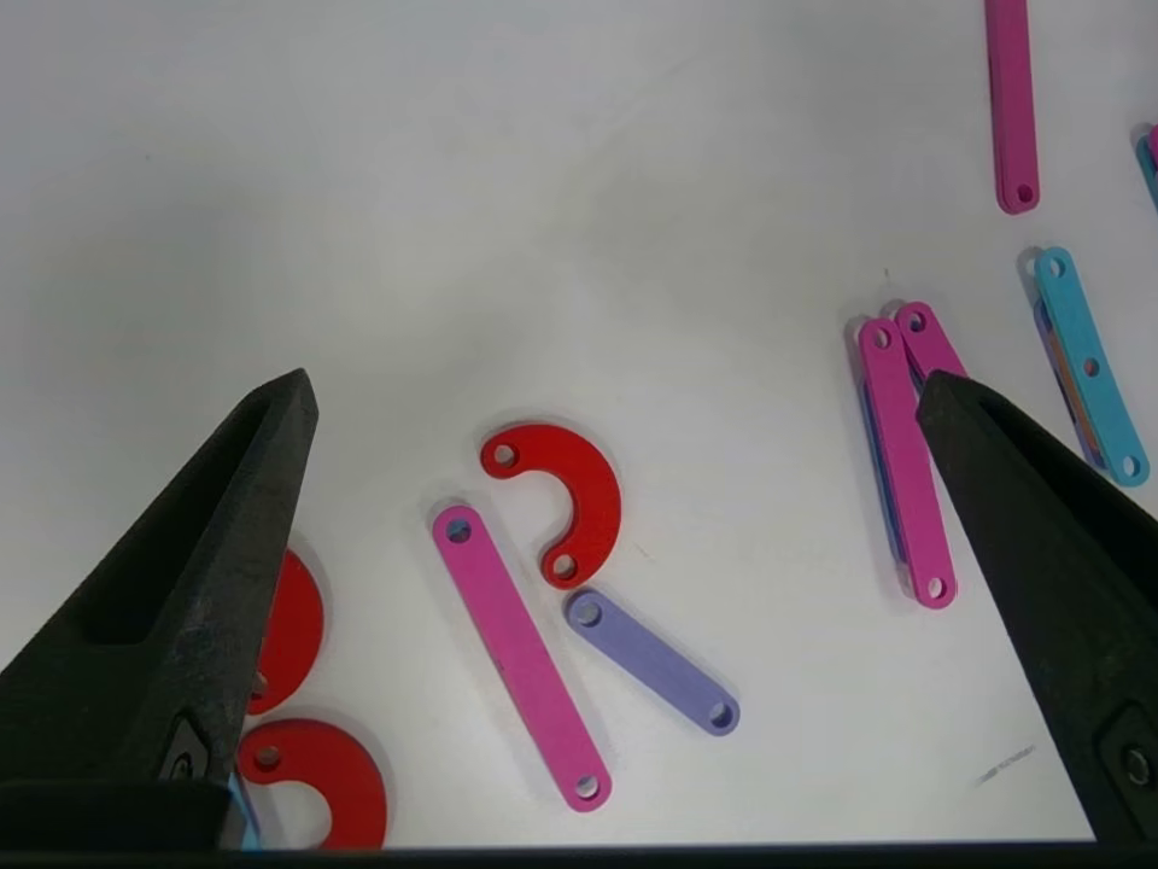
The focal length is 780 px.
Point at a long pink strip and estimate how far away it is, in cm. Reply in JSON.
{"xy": [884, 354], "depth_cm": 34.2}
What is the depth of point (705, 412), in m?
0.33
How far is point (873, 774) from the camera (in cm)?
34.0
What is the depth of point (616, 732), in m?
0.32
